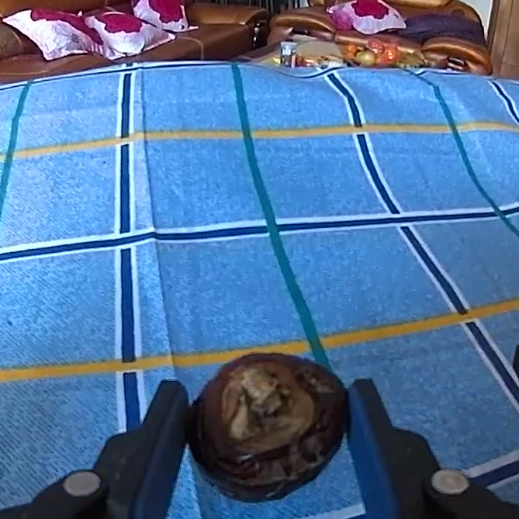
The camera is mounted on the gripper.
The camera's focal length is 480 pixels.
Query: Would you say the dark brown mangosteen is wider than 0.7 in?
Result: Yes
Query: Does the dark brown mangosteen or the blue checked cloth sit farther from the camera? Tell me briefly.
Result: The blue checked cloth, by depth.
